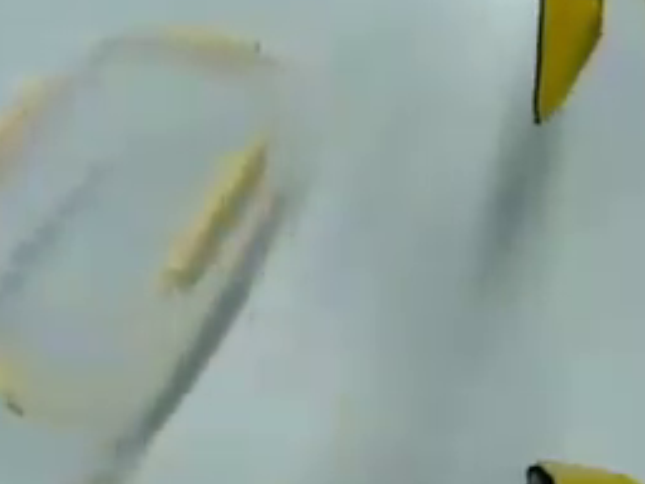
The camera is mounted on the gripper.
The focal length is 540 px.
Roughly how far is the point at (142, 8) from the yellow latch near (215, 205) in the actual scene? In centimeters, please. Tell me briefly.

My estimate is 29.1 centimeters.

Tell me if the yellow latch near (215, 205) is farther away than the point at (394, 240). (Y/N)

N

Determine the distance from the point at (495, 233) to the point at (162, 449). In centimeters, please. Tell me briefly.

That's roughly 18.9 centimeters.

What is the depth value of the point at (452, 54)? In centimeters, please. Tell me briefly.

The depth is 35.3 centimeters.

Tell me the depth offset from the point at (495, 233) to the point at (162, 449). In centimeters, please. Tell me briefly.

Depth difference is -6.9 centimeters.

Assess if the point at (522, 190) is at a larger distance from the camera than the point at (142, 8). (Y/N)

N

